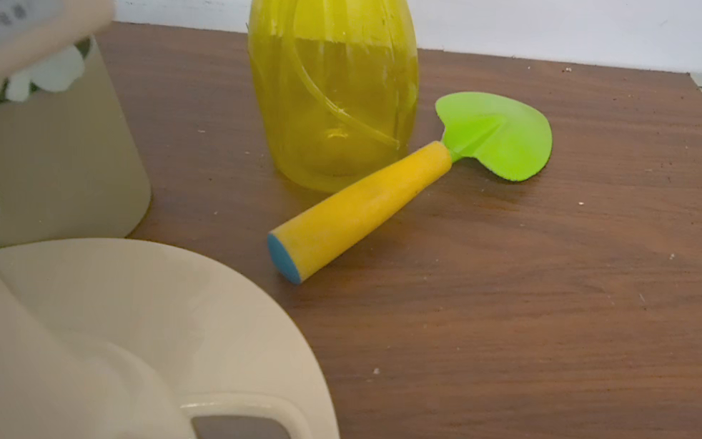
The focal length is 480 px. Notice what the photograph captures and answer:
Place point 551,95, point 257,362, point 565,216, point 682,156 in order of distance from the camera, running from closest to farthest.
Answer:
point 257,362 < point 565,216 < point 682,156 < point 551,95

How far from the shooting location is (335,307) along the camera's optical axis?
0.761 ft

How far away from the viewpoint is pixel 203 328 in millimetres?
193

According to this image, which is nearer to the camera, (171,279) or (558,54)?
(171,279)

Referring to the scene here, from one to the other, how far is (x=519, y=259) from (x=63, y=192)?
21.9cm

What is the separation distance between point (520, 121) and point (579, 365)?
0.547 ft

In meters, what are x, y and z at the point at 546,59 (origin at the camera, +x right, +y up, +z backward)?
(0.178, 0.135, -0.418)

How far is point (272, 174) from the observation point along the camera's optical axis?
0.982ft

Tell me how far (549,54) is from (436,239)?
0.825 ft

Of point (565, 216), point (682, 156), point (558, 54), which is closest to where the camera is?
point (565, 216)

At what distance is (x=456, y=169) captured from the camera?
30.4cm

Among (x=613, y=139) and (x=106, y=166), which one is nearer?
(x=106, y=166)

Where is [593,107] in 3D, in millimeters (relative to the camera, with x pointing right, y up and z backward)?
(194, 83, -362)

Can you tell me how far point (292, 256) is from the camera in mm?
224

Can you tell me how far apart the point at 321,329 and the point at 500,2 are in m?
0.31

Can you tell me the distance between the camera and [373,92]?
24.2 cm

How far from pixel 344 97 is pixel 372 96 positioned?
0.01 metres

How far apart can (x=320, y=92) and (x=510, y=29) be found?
0.25 meters

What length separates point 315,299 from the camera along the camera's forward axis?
0.770 ft

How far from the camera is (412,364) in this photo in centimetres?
21.0

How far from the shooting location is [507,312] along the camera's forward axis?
0.23 meters

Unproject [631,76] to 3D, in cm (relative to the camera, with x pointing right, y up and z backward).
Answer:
(24.7, 11.7, -39.6)

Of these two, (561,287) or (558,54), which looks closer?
(561,287)
